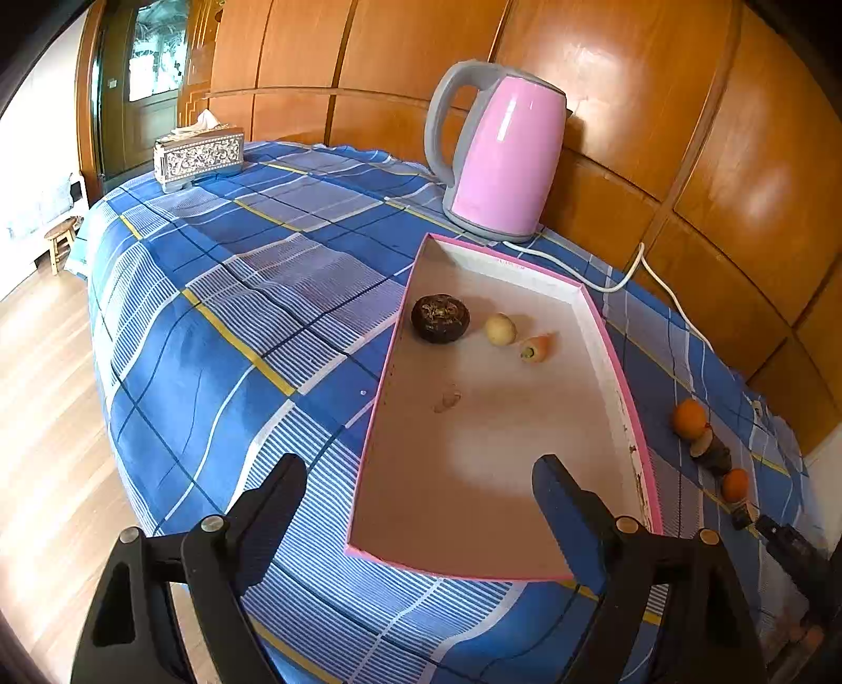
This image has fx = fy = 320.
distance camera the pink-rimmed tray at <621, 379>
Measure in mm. about 226 mm
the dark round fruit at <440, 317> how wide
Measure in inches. about 1.7 in
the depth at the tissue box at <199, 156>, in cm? about 36.8 cm
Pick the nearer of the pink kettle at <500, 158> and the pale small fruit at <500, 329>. the pale small fruit
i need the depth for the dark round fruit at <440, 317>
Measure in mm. about 230 mm
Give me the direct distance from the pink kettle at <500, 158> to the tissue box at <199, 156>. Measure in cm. about 48.7 cm
